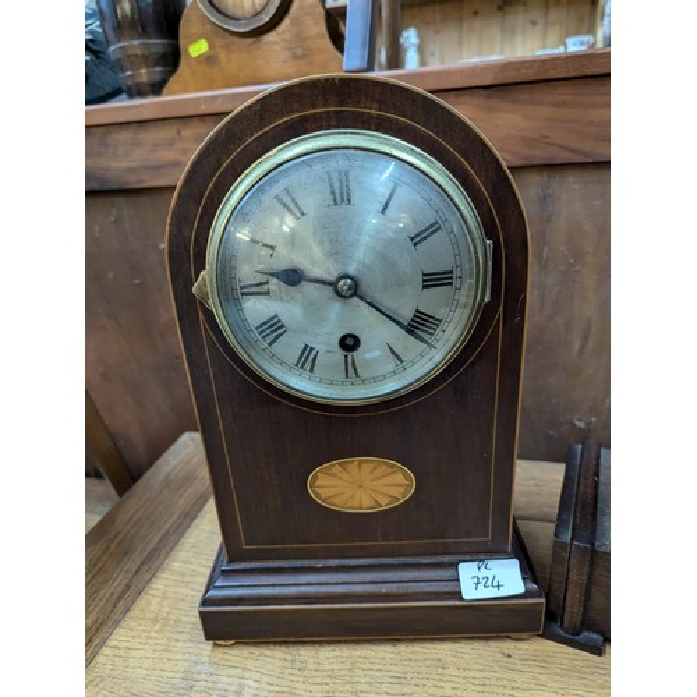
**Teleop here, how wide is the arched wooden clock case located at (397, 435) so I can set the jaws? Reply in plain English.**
My estimate is 17.7 cm.

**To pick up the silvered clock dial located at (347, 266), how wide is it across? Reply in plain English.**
Around 13.9 cm, I'd say.

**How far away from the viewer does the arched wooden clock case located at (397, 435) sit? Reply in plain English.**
About 39.5 cm.

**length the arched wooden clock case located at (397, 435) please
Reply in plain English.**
31.2 cm or so.

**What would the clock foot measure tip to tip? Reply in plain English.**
I make the clock foot about 19.9 cm.

